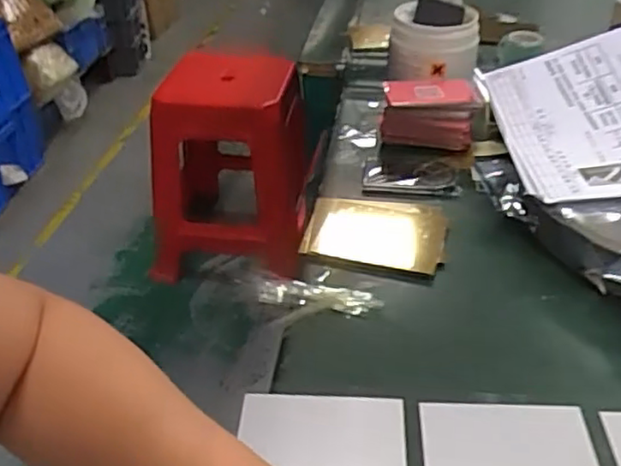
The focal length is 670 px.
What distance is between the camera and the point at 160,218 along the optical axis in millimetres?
1617

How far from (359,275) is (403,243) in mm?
47

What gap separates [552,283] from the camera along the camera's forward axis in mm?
503

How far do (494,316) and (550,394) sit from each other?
75 millimetres

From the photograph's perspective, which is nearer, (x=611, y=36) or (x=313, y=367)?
(x=313, y=367)

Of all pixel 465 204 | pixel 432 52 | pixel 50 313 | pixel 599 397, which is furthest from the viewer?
pixel 432 52

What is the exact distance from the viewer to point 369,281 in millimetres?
518

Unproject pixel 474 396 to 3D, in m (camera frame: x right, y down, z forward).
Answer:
(0.104, 0.103, 0.419)

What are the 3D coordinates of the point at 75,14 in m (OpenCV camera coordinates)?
(-0.818, -0.764, 2.369)

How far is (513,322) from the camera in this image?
0.47 meters

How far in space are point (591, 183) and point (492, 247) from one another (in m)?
0.09

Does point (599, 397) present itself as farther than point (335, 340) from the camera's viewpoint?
No

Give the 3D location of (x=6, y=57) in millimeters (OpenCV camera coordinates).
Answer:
(-841, -485, 1887)

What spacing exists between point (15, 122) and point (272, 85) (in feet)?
3.07

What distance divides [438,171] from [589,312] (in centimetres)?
20.4

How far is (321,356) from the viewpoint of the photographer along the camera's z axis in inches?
17.72

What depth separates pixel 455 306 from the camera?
0.49m

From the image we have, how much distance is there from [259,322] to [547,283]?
1.14 meters

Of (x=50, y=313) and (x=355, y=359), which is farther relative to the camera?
(x=355, y=359)

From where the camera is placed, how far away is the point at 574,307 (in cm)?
48.5

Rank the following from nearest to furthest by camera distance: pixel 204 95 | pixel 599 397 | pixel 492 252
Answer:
1. pixel 599 397
2. pixel 492 252
3. pixel 204 95

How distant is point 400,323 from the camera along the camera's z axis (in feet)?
1.56

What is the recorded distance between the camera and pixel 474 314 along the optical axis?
0.48m
